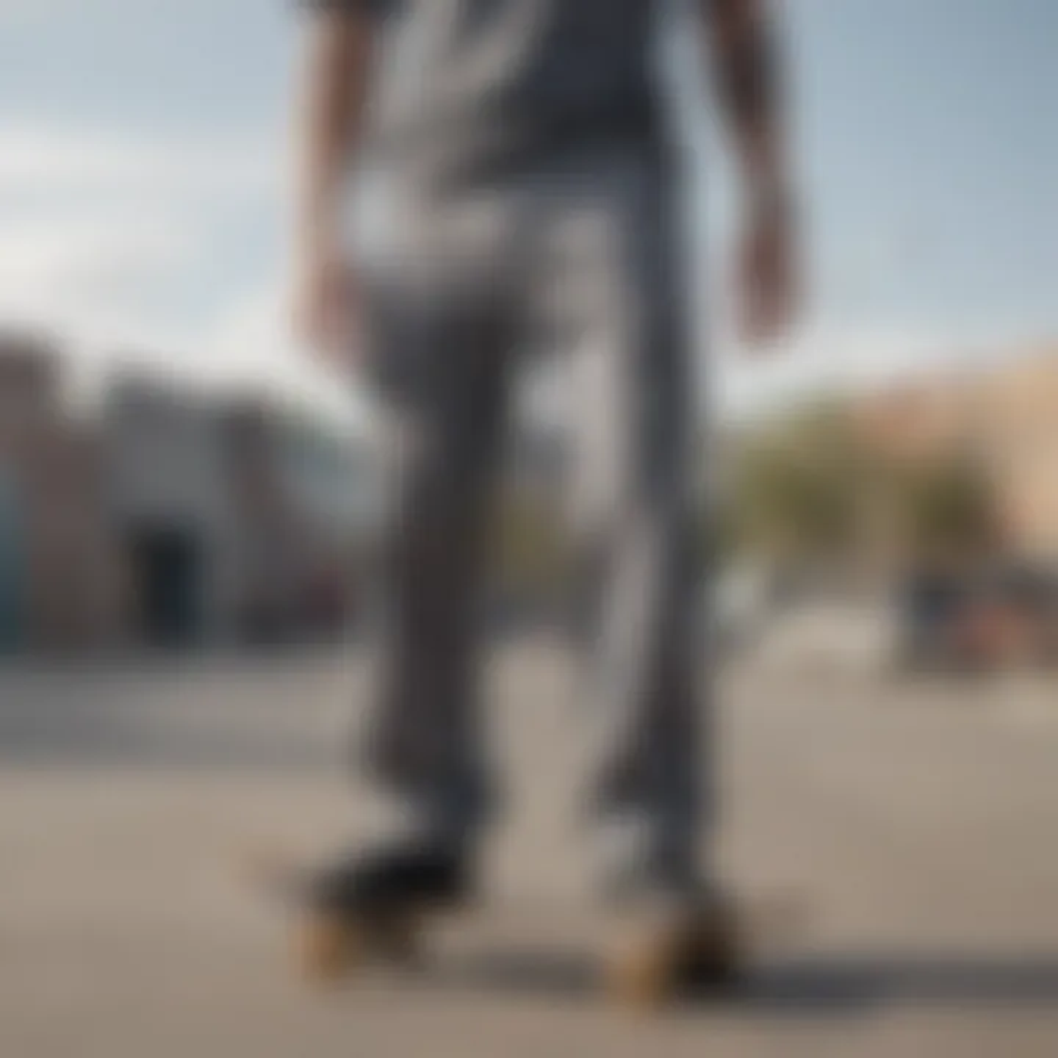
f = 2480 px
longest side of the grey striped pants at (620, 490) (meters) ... 0.90
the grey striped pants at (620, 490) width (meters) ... 0.37
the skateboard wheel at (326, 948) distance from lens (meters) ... 3.13
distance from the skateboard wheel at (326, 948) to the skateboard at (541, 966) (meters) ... 0.28
